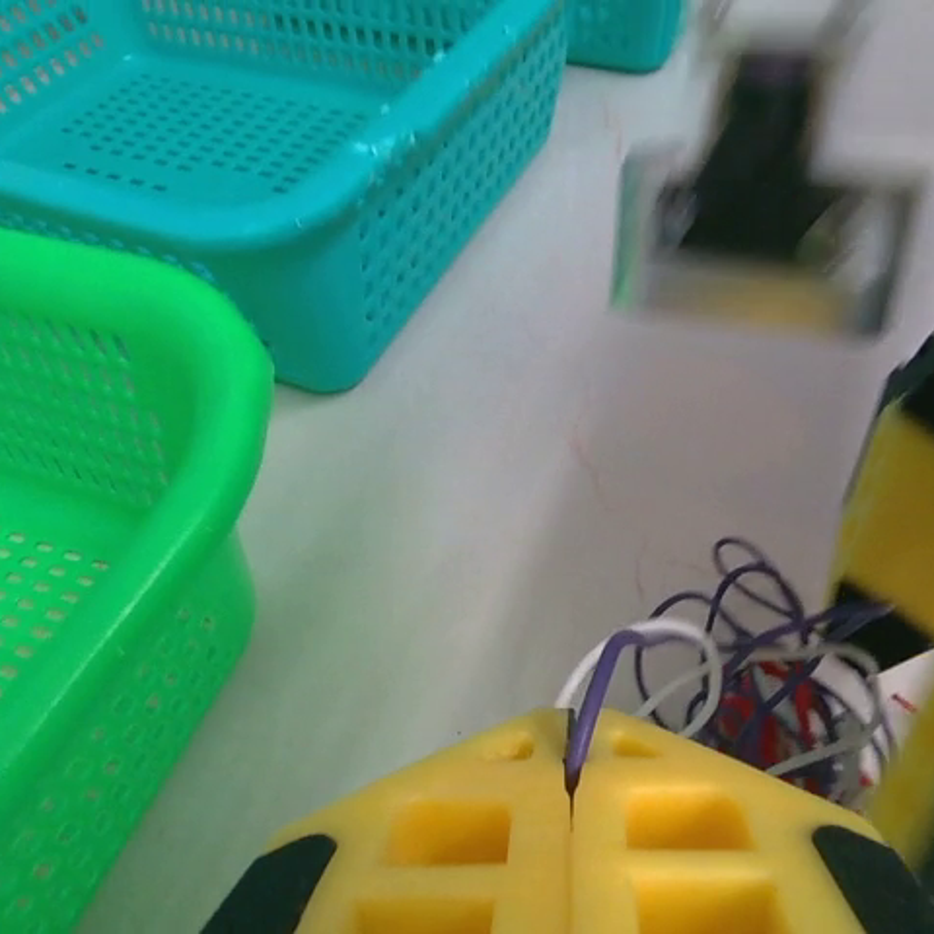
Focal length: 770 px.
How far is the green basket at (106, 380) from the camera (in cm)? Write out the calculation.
Actual span ≈ 15.2 cm
Opposite edges: (105, 251), (105, 872)
Apparent span = 872 − 251 = 621 px
Depth = focal length × actual span ÷ apparent span = 770 × 15.2 ÷ 621 = 18.8 cm
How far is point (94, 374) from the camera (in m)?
0.208
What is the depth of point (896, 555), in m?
0.168
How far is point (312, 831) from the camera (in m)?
0.065
